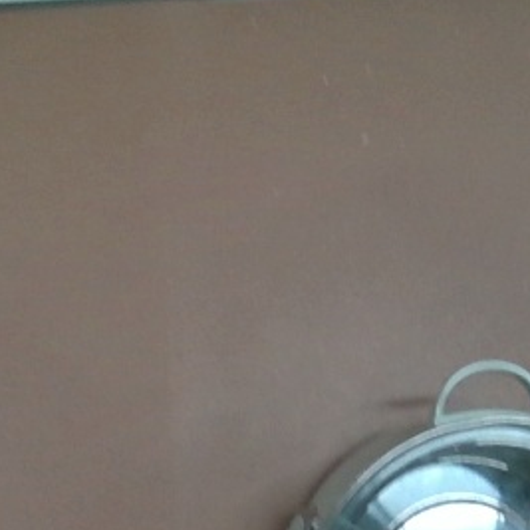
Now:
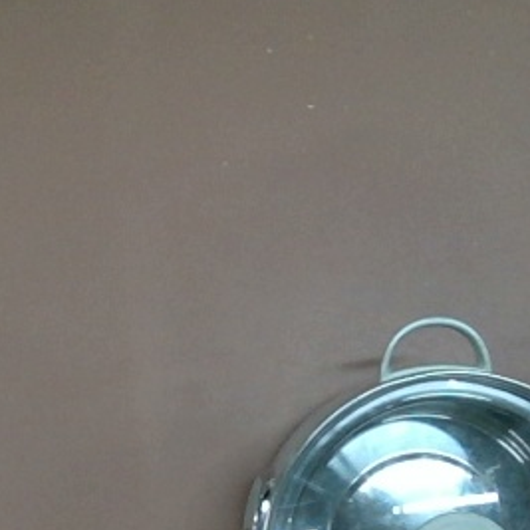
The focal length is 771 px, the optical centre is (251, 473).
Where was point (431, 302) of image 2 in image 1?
[479, 343]
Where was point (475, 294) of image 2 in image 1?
[524, 338]
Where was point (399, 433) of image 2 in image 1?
[446, 478]
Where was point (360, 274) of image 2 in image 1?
[408, 311]
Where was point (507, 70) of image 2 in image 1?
out of view
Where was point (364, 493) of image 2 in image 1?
out of view
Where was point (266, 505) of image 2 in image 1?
out of view
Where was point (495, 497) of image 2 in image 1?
out of view
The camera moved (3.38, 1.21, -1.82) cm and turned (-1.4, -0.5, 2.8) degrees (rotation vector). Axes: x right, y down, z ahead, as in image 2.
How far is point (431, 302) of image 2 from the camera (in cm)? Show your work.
In image 1: (479, 343)
Lens distortion: small
Without the rotation = (479, 343) rotated by (1.4, 0.5, -2.8) degrees = (480, 312)
Disparity in x = 480 − 431 = 49 px
Pixels from centre = 480 − 251 = 229 px
Depth = (focal length × move right − pixels from centre × move ahead) ÷ disparity = (771 × 3.38 − 229 × (-1.82)) ÷ 49 = (2605.98 − (-416.78)) ÷ 49 = 3022.76 ÷ 49 = 61.7 cm
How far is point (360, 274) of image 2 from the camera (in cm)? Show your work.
In image 1: (408, 311)
Lens distortion: small
Without the rotation = (408, 311) rotated by (1.4, 0.5, -2.8) degrees = (407, 283)
Disparity in x = 407 − 360 = 47 px
Pixels from centre = 407 − 251 = 156 px
Depth = (focal length × move right − pixels from centre × move ahead) ÷ disparity = (771 × 3.38 − 156 × (-1.82)) ÷ 47 = (2605.98 − (-283.92)) ÷ 47 = 2889.9 ÷ 47 = 61.5 cm
